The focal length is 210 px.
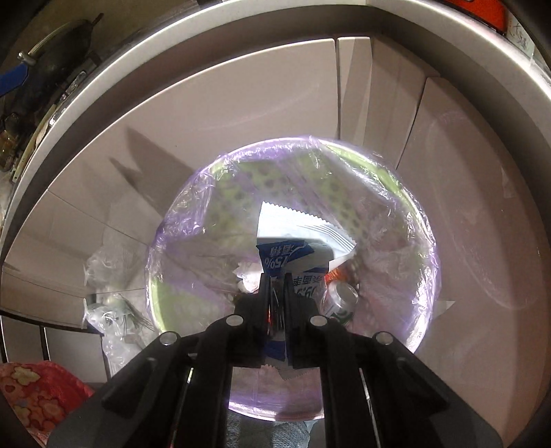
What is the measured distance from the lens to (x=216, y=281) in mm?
275

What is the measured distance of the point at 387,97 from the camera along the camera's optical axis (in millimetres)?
156

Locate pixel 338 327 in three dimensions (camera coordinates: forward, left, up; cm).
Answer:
(7.0, -2.3, -3.7)

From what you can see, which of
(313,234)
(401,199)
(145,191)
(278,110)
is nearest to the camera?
(313,234)

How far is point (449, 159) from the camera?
10.4 centimetres

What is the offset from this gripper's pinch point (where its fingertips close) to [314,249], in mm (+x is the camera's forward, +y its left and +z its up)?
(1, -23, 22)

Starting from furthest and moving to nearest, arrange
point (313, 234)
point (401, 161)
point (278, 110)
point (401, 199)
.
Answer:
point (278, 110)
point (401, 161)
point (401, 199)
point (313, 234)

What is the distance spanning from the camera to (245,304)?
90 mm

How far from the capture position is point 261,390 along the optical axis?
144 millimetres

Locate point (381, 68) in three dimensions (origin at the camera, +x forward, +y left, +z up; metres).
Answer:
(0.139, -0.101, 0.149)

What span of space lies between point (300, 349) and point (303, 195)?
0.21 meters

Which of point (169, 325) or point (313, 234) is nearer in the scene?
point (313, 234)

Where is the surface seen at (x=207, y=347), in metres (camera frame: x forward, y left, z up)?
(0.061, 0.023, -0.041)

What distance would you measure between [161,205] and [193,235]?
0.464 ft

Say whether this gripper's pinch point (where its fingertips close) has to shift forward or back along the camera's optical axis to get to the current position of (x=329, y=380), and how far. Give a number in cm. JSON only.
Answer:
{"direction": "back", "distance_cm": 8.3}

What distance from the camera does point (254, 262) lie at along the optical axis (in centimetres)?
32.0

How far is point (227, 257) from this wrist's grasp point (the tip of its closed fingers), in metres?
0.17

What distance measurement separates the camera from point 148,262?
190mm

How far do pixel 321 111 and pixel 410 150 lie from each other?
0.358ft

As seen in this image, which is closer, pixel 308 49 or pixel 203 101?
pixel 308 49

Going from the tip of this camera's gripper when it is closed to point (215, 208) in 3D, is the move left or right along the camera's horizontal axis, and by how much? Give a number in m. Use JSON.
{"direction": "left", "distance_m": 0.066}

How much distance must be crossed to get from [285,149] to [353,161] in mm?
70

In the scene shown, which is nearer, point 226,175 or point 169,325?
point 169,325

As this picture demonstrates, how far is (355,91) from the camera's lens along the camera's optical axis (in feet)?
0.61

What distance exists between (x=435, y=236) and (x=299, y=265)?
0.404 ft

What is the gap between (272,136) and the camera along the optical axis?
0.776 ft

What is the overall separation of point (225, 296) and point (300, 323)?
0.711ft
